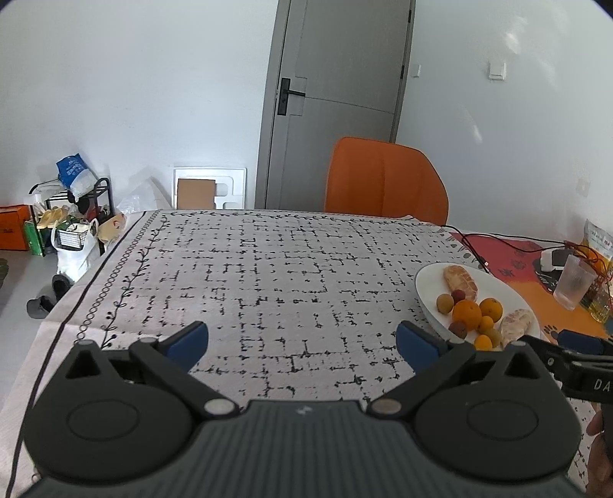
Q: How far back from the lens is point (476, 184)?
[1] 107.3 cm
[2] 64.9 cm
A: 1
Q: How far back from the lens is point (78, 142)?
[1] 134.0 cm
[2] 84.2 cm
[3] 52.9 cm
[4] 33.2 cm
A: 1
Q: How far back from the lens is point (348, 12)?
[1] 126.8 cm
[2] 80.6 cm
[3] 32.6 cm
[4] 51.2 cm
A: 1
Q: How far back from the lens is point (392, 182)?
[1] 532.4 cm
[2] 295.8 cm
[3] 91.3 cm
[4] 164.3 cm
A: 3
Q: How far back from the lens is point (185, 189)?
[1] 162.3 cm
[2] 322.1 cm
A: 1
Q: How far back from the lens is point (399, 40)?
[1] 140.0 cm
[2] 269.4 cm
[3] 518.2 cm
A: 1
